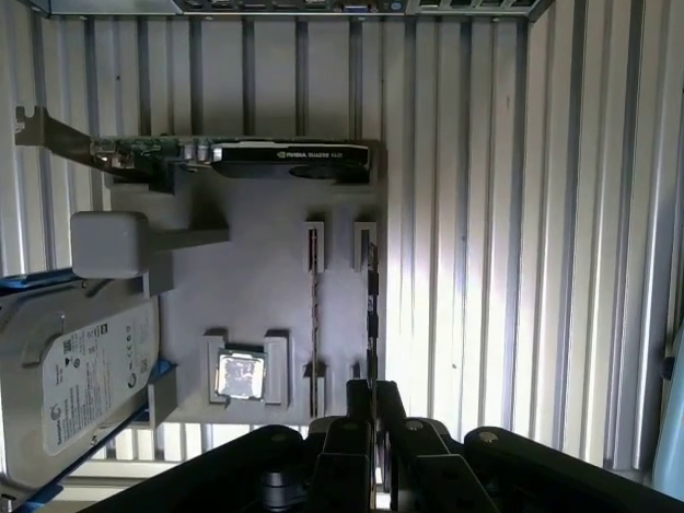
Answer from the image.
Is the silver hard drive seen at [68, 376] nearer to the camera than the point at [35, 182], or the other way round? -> the silver hard drive seen at [68, 376]
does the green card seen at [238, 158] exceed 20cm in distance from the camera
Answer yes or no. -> yes
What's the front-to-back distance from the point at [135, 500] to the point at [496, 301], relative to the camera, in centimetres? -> 24.1cm
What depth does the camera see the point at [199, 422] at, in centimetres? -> 33.6cm
